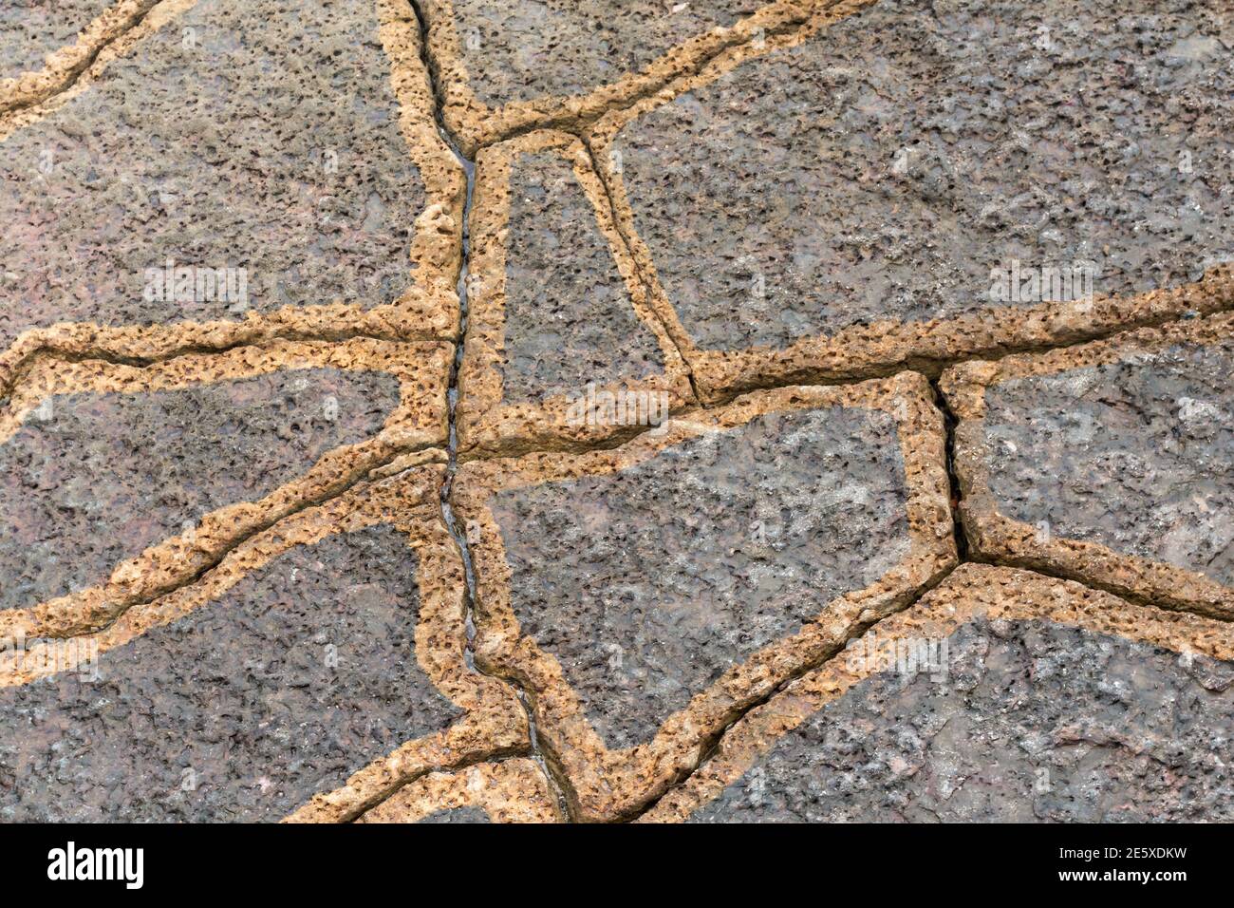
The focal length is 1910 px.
Estimate the actual length of the speckled grey stone at [702, 556]. Answer in cm.
Answer:
30 centimetres
How far does the speckled grey stone at [702, 556] lie from the point of view of this shot in cm?
Answer:
139 centimetres
